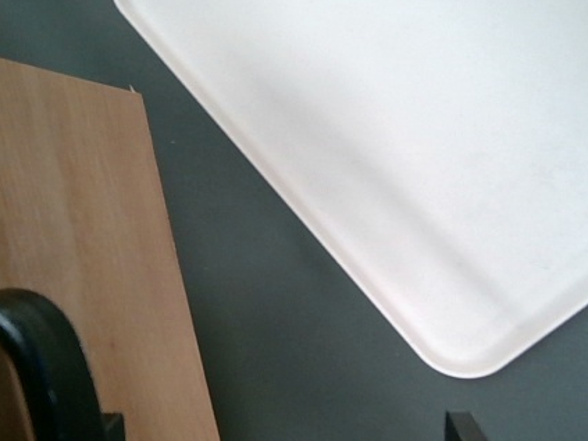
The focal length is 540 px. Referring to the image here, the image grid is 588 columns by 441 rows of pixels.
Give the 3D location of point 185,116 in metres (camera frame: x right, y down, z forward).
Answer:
(-0.078, -0.075, 0.392)

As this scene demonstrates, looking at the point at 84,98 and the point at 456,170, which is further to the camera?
the point at 456,170

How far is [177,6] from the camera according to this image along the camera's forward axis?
1.256 ft

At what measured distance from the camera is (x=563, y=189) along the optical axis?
0.305 meters

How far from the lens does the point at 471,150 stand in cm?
32.1

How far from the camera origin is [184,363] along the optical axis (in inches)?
8.36

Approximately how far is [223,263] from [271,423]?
0.124m

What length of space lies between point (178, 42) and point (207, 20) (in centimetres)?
2.7

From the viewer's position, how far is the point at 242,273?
38.9 centimetres

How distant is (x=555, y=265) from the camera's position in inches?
12.22

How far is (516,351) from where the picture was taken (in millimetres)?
321

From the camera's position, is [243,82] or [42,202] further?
[243,82]

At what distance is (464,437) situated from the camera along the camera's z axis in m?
0.119

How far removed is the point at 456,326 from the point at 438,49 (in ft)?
0.563

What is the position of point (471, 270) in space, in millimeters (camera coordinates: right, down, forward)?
(111, 31, 328)

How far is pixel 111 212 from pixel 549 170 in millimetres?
243

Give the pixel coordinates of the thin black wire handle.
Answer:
(46,383)

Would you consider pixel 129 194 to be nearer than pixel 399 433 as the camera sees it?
Yes
